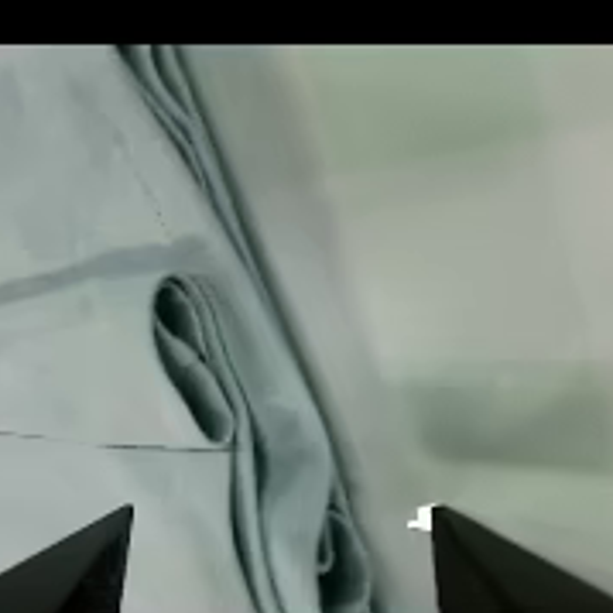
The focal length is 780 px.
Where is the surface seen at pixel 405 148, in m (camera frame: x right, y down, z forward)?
(0.019, -0.029, 0.152)

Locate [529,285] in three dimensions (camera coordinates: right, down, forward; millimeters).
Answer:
(42, -4, 151)

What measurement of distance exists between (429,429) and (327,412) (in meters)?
0.028

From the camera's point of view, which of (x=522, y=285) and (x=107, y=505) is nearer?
(x=522, y=285)

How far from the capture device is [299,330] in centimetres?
18.8

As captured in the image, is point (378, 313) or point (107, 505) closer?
point (378, 313)

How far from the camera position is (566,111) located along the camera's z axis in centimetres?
13.3

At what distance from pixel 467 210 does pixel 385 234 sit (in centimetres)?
1.9

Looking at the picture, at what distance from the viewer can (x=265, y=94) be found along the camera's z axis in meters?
0.163

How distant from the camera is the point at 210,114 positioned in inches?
6.80

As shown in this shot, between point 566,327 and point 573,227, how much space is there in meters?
0.020

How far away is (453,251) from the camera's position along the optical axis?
15.6cm

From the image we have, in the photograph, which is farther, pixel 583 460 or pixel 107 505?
pixel 107 505

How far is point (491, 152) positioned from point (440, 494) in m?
0.086

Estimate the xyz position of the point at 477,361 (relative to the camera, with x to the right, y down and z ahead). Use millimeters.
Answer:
(36, 12, 165)

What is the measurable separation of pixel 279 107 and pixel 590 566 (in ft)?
0.394

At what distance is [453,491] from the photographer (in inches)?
7.29

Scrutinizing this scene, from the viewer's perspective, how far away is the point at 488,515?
183 mm

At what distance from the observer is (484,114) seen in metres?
0.140

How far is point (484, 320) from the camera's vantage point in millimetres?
159

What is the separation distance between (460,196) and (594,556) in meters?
0.085
